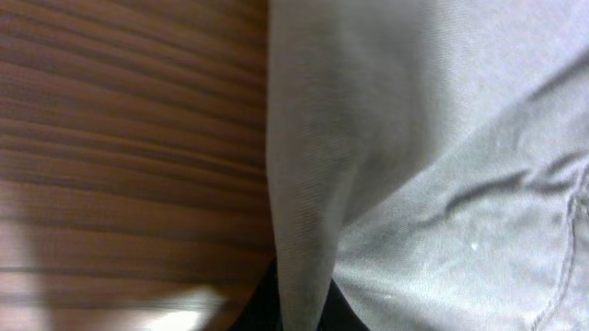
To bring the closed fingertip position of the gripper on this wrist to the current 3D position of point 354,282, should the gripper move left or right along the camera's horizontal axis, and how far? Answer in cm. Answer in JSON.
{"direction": "right", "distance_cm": 2.5}

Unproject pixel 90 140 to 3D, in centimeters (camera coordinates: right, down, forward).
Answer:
(-5.3, -0.7, 7.6)

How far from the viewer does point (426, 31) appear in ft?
0.393

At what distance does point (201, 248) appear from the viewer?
9.2 centimetres

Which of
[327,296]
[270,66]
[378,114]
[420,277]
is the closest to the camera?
[327,296]

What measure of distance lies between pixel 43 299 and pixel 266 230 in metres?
0.062

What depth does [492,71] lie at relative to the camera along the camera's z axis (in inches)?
5.44

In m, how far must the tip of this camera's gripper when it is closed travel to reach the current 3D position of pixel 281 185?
0.028

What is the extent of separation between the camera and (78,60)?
7.3 centimetres

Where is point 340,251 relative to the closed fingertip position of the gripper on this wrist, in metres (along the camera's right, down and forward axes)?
(0.018, -0.001, 0.021)

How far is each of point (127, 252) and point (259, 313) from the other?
47mm

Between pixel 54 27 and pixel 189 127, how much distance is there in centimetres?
3.8

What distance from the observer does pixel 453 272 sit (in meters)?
0.147

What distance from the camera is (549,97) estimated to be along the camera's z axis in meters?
0.158

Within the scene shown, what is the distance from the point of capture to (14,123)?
70 millimetres

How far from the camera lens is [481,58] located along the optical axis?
0.134 metres

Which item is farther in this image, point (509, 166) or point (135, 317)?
point (509, 166)

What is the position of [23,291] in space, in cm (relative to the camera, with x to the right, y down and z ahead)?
(-7.0, 3.2, 7.6)

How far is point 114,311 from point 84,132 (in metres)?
0.051

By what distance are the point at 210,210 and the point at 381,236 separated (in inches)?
2.81

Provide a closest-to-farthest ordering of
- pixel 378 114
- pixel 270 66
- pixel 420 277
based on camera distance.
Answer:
pixel 270 66 < pixel 378 114 < pixel 420 277

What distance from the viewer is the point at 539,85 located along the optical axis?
0.153 m

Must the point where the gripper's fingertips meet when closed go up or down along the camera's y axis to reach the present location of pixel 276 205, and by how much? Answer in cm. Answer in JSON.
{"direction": "up", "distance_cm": 2.0}

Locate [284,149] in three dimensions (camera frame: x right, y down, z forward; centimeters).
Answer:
(-0.4, -0.6, 10.1)

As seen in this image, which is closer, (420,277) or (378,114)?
(378,114)

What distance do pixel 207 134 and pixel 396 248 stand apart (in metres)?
0.091

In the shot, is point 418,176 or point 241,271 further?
point 418,176
